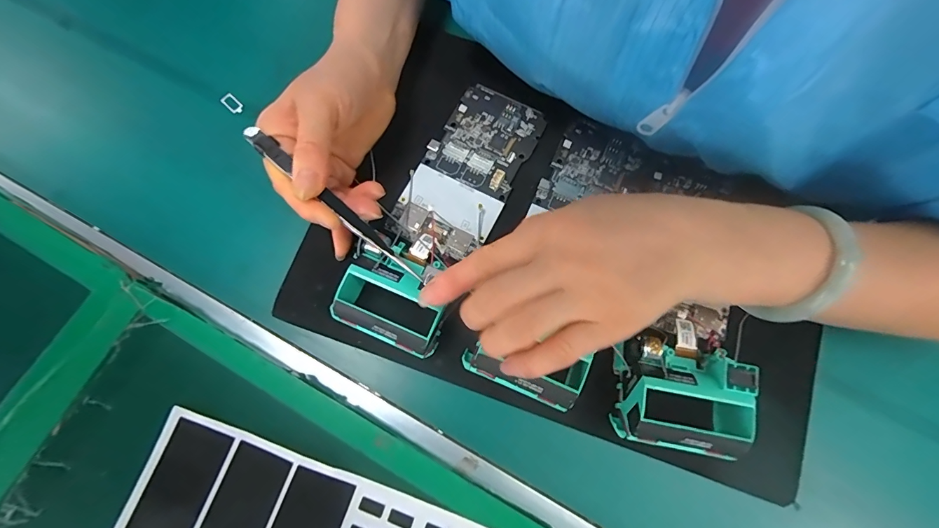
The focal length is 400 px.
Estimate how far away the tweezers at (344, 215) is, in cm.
23.0
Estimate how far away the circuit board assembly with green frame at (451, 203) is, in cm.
27.5
